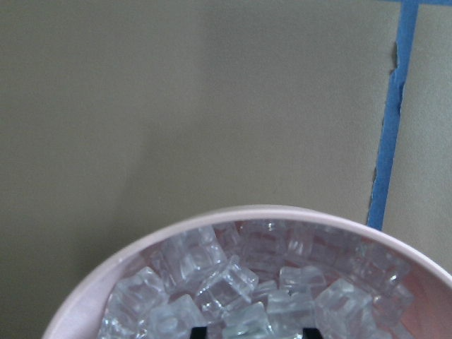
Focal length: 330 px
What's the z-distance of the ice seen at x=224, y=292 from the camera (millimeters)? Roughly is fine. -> 171 millimeters
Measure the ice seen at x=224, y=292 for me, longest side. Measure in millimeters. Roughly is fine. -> 34 millimeters
